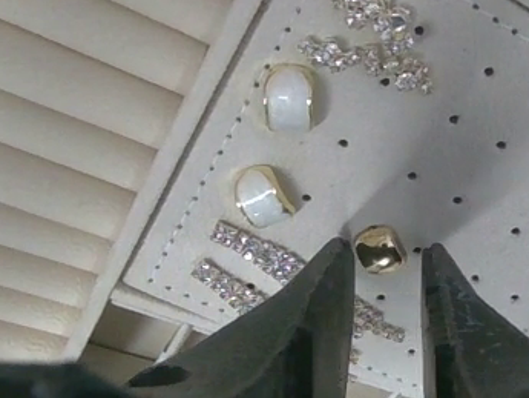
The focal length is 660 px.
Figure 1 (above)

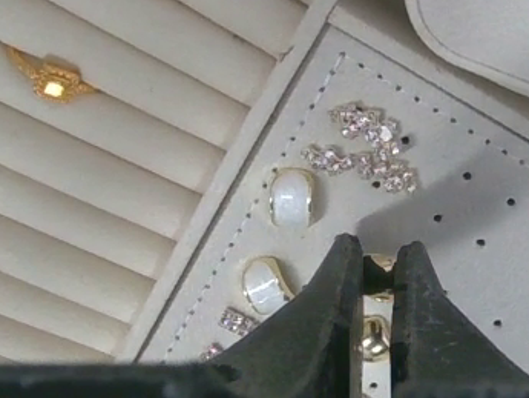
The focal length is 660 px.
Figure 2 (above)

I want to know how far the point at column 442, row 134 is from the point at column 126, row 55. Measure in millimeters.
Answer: 70
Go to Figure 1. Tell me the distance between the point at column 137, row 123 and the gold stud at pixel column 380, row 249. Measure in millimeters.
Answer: 58
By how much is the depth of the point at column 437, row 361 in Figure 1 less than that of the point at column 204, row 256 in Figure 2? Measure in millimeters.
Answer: 84
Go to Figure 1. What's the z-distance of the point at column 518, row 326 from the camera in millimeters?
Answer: 158
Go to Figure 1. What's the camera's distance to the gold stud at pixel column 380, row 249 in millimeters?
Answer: 148
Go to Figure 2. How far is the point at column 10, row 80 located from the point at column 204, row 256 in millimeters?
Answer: 56
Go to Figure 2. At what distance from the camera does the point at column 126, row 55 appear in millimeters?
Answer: 150
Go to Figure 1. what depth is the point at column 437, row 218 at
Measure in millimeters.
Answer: 143
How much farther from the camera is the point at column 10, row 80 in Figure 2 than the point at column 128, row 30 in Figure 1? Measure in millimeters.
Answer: 22
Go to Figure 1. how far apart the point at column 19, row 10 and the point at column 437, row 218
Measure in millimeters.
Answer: 92
